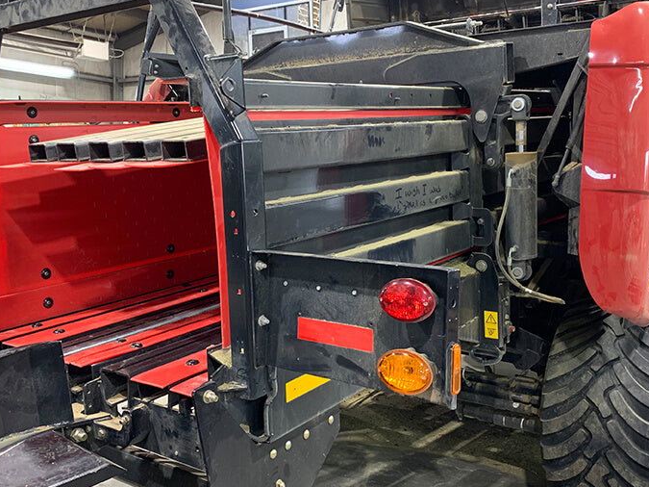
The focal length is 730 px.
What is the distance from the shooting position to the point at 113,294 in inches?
138

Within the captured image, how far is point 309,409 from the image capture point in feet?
7.16

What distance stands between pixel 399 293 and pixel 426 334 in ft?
0.42

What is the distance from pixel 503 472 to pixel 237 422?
2.11m

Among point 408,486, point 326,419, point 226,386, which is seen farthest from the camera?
point 408,486

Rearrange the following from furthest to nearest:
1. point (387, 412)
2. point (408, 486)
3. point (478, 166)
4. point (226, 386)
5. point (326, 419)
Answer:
point (387, 412), point (408, 486), point (478, 166), point (326, 419), point (226, 386)

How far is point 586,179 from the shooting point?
2.55 m

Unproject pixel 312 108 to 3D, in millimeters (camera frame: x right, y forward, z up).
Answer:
(-37, 2164, 400)

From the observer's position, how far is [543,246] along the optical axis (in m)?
3.00

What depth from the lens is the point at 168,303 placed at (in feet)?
11.4

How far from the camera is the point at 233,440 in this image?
2.07 meters

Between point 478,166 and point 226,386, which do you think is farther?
point 478,166

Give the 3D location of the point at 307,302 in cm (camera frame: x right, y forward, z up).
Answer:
(-5, 191, -15)

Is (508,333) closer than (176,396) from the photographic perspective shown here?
No

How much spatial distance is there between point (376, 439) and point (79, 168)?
2353 mm

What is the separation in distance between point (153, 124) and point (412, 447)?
2.19 metres

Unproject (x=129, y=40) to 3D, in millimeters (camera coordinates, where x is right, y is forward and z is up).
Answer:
(-5136, 19252, 5328)

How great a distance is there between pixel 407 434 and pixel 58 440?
282cm

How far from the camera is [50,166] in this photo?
10.1 ft

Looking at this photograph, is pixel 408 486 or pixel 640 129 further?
pixel 408 486

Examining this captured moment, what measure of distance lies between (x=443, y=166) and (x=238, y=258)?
1115 millimetres

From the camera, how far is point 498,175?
2816 millimetres

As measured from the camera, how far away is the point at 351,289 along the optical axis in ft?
6.07
